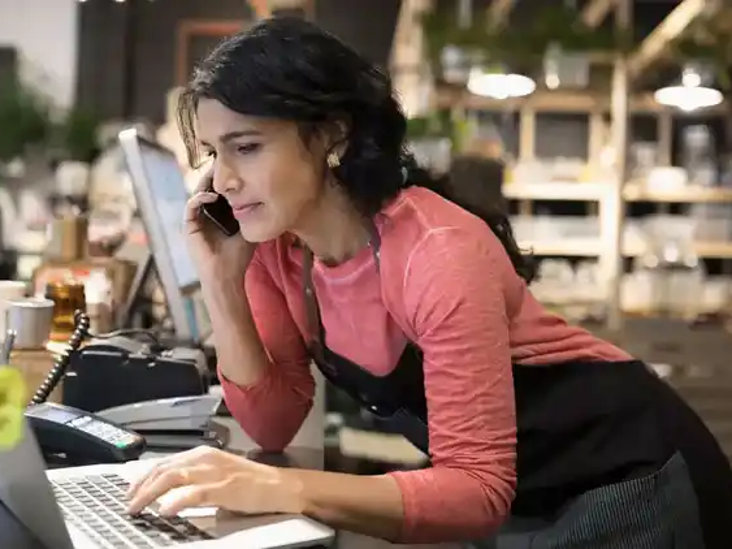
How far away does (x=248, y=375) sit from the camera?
4.57 ft

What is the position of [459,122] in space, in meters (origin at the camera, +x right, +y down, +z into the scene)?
(0.41, -0.67, 4.48)

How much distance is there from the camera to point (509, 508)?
110 centimetres

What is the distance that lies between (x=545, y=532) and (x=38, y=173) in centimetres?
530

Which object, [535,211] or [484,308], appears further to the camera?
[535,211]

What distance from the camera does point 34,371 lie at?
4.94 ft

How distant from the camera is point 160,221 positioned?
163 centimetres

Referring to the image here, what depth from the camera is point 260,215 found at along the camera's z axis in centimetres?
119

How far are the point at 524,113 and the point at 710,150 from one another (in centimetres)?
102

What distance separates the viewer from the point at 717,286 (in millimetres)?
4891

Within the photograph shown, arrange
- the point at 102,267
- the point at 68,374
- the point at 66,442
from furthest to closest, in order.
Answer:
1. the point at 102,267
2. the point at 68,374
3. the point at 66,442

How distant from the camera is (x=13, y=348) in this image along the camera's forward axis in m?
1.51

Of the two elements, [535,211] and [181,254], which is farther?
[535,211]

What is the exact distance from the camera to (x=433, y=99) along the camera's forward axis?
4.86 m

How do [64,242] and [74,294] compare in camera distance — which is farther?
[64,242]

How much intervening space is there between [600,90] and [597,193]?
1.72 feet

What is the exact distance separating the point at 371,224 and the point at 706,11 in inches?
136

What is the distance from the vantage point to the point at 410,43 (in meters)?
5.20

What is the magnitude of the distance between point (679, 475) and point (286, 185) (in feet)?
1.89

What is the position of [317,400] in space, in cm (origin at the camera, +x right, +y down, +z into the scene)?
(-7, 19, 154)

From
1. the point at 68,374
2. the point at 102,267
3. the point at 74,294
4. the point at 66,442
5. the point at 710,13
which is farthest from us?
the point at 710,13

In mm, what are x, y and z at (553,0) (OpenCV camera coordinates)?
(1071, -1566, 5836)

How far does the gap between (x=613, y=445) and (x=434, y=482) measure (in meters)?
0.29
